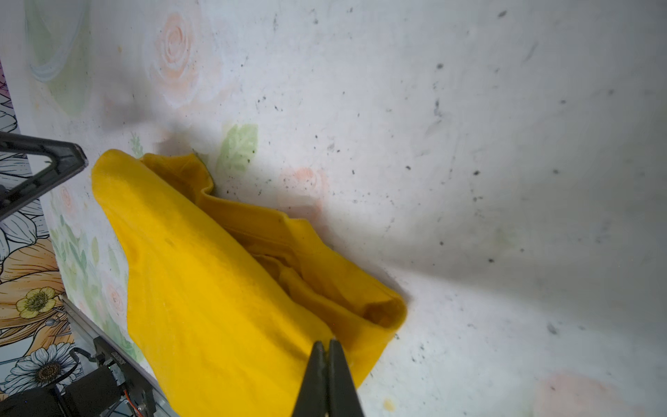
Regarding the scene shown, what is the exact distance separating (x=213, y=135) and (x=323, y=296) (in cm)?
13.5

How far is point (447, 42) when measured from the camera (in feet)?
0.307

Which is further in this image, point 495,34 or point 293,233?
point 293,233

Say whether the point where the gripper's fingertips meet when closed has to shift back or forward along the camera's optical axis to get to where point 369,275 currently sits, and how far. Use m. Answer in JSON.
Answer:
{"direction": "forward", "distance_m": 0.034}

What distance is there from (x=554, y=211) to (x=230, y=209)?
0.559ft

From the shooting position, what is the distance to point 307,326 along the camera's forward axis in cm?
11.0

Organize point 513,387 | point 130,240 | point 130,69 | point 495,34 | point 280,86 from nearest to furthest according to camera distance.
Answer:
point 495,34
point 513,387
point 280,86
point 130,240
point 130,69

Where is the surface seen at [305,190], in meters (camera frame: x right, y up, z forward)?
(-0.013, 0.017, 0.143)

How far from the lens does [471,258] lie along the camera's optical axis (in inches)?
4.14

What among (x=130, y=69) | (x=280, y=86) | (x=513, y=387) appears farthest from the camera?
(x=130, y=69)

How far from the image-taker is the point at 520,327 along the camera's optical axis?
10.1cm

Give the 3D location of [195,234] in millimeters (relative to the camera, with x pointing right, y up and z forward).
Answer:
(-74, -7, 131)

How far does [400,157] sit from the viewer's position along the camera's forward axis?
11.1 cm

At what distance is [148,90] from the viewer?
202 mm

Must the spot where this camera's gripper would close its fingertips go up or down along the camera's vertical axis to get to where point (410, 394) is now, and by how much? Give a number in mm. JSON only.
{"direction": "down", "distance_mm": 44}

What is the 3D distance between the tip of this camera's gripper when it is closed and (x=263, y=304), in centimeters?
3.8

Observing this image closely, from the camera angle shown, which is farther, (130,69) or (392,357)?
(130,69)

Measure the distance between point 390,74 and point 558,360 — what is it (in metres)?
0.135

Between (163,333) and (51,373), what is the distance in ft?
2.243

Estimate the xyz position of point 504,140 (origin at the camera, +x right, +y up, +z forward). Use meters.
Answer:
(0.069, 0.029, 0.091)

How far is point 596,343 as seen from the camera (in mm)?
90

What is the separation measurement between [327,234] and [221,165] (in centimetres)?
9.9

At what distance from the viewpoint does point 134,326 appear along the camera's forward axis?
0.224m

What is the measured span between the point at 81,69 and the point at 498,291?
42.1 centimetres

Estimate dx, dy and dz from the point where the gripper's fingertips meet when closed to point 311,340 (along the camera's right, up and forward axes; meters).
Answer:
(-0.006, -0.001, 0.012)

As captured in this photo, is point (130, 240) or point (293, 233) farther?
point (130, 240)

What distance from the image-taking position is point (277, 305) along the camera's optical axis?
0.374 ft
